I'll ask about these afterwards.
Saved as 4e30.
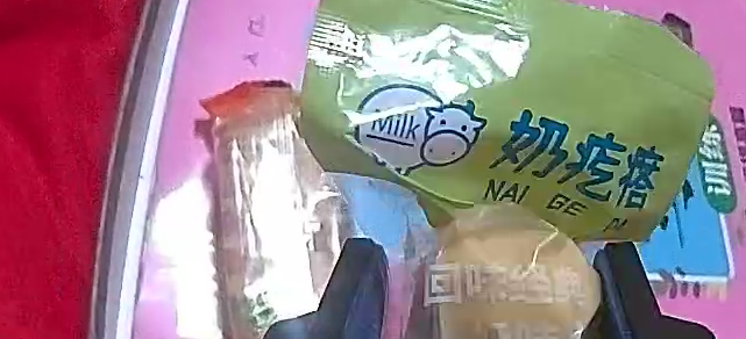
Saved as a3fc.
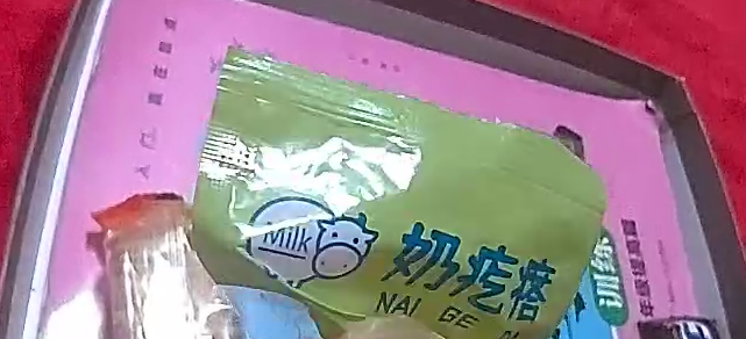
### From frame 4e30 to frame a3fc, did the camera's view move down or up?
Up.

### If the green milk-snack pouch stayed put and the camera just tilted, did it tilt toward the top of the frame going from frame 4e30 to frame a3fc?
Yes.

